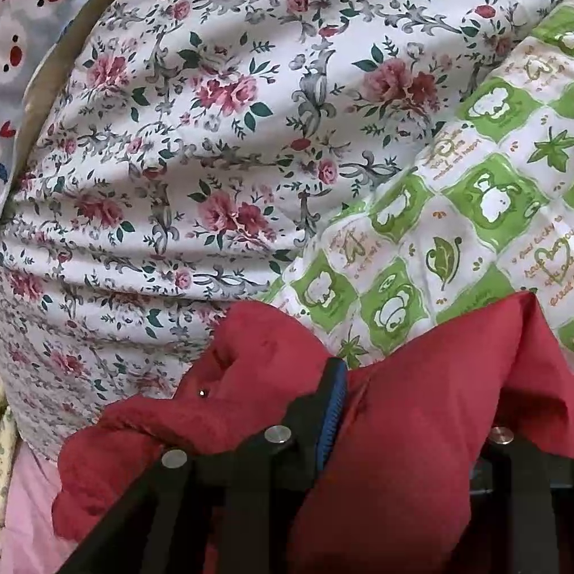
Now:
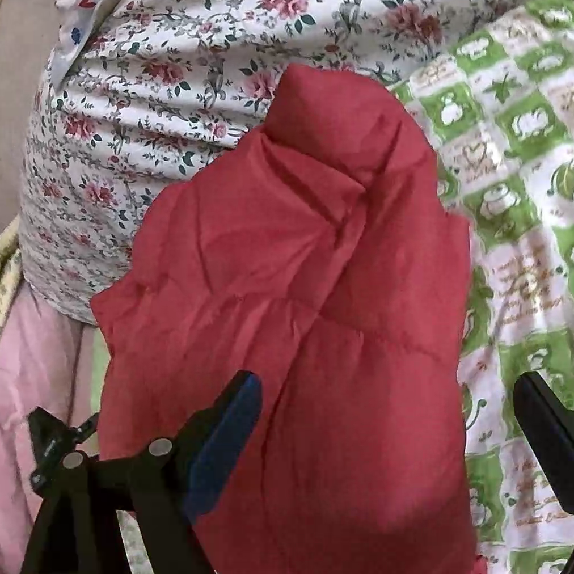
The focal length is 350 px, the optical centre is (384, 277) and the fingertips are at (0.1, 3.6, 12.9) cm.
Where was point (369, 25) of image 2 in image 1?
[344, 101]
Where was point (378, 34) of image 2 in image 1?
[357, 112]
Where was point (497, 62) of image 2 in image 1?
[529, 115]
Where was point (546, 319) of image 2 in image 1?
out of view
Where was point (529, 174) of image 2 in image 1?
out of view
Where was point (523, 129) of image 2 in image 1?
out of view
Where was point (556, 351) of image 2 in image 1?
out of view
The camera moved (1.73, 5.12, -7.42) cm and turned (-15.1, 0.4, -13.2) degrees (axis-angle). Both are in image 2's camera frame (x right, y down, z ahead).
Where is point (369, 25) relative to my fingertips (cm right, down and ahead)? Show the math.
Match in image 1: (344, 101)
Lens distortion: too large to triangulate
Depth by eye ≈ 22.8 cm
Right of the camera ≈ -1.2 cm
Down from the camera ≈ -20.3 cm
From the fingertips = (right, down, depth) − fingertips = (-1.2, -20.3, 22.8) − (0.1, 3.6, 12.9) = (-1.3, -23.9, 9.9) cm
Between the fingers? no
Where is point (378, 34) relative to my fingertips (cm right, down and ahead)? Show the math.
Match in image 1: (357, 112)
Lens distortion: too large to triangulate
Depth by eye ≈ 23.9 cm
Right of the camera ≈ -0.6 cm
Down from the camera ≈ -20.2 cm
From the fingertips = (right, down, depth) − fingertips = (-0.6, -20.2, 23.9) − (0.1, 3.6, 12.9) = (-0.7, -23.8, 11.0) cm
Between the fingers? no
